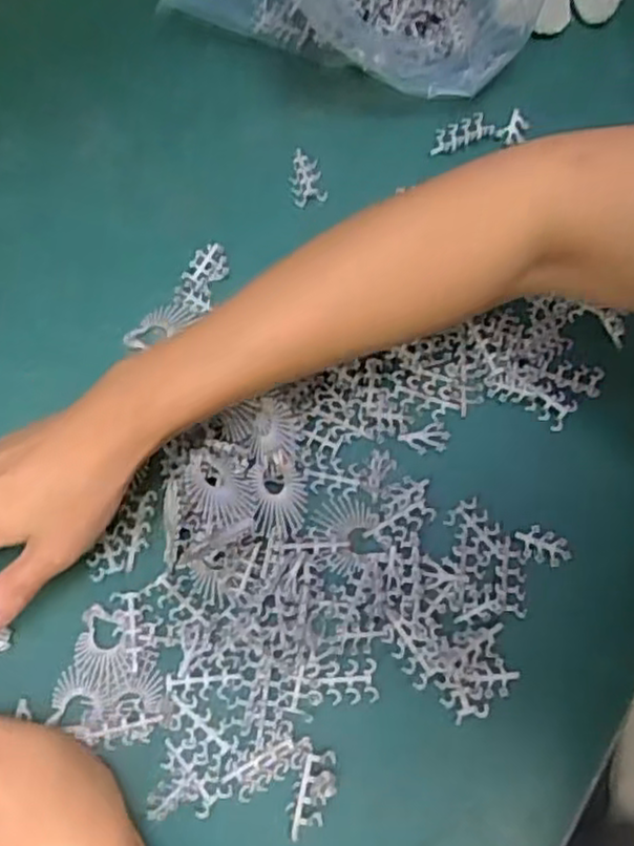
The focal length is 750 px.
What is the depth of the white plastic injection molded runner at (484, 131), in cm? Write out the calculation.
Opposite edges: (434, 137), (529, 123)
Real size ≈ 6.2 cm
Apparent size = √((529 - 434)² + (137 - 123)²) = 96 px
Distance from the camera = focal length × real size / apparent size = 750 × 6.2 / 96 = 48.4 cm
